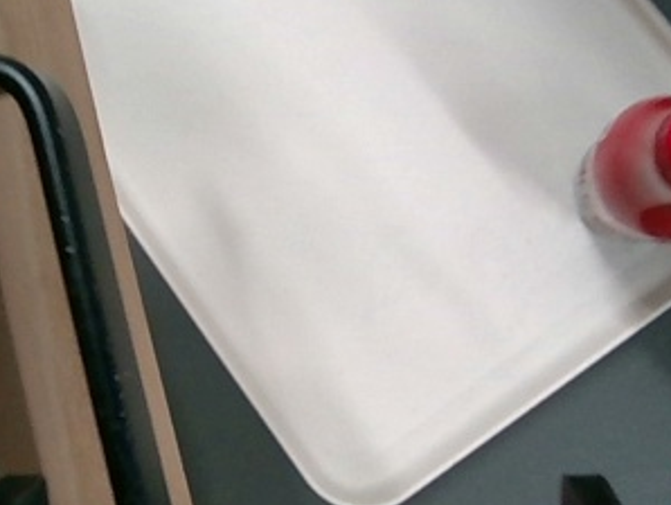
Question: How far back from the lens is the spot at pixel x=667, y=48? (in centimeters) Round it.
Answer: 41

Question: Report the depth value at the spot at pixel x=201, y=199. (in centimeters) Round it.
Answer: 45

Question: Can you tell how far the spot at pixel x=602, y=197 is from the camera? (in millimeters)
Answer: 320

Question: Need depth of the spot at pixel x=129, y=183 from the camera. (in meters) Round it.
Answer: 0.46

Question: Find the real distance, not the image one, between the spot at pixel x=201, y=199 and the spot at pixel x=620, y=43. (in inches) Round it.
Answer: 9

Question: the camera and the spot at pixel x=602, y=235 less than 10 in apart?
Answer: No.

